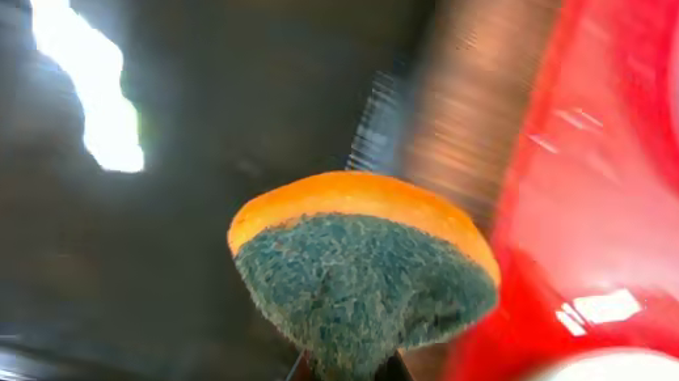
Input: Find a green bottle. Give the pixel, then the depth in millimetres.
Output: No green bottle in view.
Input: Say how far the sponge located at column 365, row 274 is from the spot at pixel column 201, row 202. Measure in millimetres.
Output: 126
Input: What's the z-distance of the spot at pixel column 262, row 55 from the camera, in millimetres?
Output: 187
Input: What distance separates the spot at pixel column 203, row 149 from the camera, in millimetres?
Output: 183
